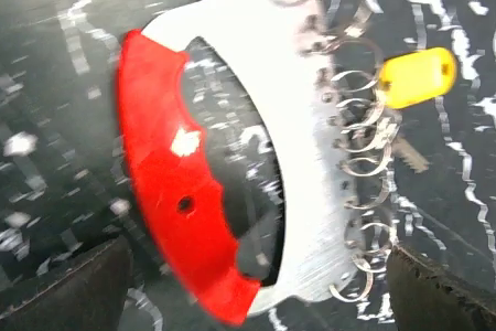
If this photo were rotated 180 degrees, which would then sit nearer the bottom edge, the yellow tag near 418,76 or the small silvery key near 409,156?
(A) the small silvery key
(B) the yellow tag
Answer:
(B) the yellow tag
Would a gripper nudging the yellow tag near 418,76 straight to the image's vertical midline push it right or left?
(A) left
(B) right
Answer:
(A) left
